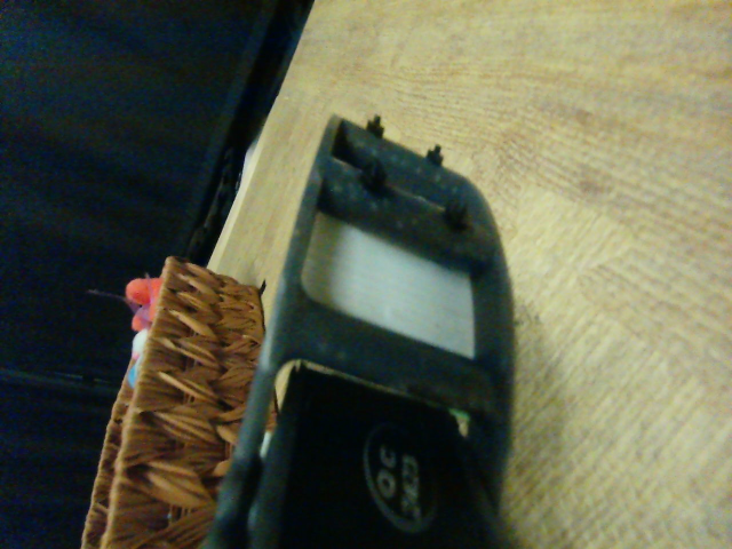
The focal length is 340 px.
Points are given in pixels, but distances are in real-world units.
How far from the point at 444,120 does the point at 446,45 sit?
0.051 m

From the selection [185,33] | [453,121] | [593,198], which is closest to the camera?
[593,198]

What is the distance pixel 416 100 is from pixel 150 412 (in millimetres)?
223

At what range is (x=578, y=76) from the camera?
11.6cm

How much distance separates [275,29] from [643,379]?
23.25 inches

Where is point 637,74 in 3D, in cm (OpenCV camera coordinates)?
(9.3, -5.5, 10.0)

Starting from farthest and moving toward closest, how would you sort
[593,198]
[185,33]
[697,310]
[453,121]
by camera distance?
[185,33], [453,121], [593,198], [697,310]

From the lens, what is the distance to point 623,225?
0.093 meters

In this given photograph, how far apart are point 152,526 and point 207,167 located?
507mm

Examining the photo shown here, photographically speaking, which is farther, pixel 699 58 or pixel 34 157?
pixel 34 157

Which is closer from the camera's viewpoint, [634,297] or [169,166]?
[634,297]

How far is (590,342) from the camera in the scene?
0.093 m

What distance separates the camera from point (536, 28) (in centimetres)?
13.7

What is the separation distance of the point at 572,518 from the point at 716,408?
43mm

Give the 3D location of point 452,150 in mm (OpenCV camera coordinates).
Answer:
(57, -50, 159)

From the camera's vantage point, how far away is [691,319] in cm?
7.7

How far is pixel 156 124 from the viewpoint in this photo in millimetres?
519

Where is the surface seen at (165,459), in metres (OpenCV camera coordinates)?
(-0.078, 0.096, 0.174)

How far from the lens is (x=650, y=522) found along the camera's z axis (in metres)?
0.073

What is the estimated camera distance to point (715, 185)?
0.078m

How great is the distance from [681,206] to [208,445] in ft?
0.709

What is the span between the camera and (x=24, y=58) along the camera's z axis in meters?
0.437
